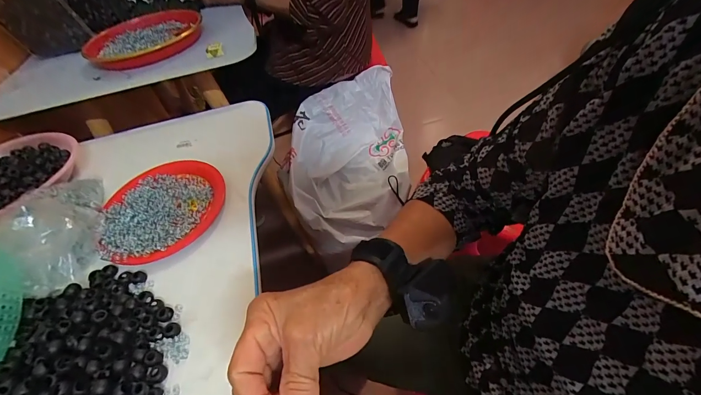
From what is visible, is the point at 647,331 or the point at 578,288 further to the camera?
the point at 578,288

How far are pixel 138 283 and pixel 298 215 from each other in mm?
493

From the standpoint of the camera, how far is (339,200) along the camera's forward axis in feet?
2.97

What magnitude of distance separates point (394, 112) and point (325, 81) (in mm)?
226

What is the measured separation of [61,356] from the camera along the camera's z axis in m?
0.29

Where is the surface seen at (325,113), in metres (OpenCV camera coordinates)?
(-0.069, -0.235, 0.895)

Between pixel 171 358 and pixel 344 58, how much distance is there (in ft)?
2.60

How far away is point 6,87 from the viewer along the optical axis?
559 millimetres

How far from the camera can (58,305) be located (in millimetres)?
336

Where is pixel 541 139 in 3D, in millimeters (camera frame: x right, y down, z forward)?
(144, -44, 240)

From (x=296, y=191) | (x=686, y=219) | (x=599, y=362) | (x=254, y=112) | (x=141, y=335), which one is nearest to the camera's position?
(x=686, y=219)

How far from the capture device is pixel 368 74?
3.001 ft

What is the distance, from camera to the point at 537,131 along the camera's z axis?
24.5cm

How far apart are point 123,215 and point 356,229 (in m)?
0.54

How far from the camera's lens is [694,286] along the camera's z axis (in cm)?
14.7

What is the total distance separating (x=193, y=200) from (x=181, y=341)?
186mm

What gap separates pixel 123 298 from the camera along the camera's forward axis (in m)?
0.34

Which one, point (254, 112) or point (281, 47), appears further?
point (281, 47)

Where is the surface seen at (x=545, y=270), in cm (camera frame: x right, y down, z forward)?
(14.7, 5.5, 24.0)

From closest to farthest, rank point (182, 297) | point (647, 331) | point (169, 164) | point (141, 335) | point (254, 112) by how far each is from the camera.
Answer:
point (647, 331) < point (141, 335) < point (182, 297) < point (169, 164) < point (254, 112)

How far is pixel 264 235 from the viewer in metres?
1.18

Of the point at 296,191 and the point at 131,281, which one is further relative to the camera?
the point at 296,191

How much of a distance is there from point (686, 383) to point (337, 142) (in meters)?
0.83
